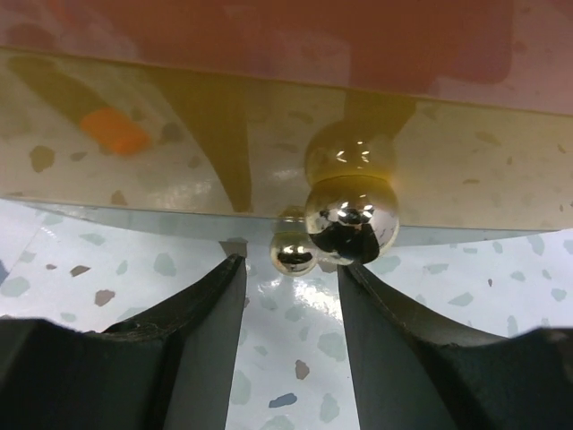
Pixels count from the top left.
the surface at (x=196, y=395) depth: 0.078 m
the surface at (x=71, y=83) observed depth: 0.068 m
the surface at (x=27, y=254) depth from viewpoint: 0.194 m
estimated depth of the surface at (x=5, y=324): 0.034 m
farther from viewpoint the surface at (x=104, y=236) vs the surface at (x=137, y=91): the surface at (x=104, y=236)
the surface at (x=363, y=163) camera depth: 0.088 m
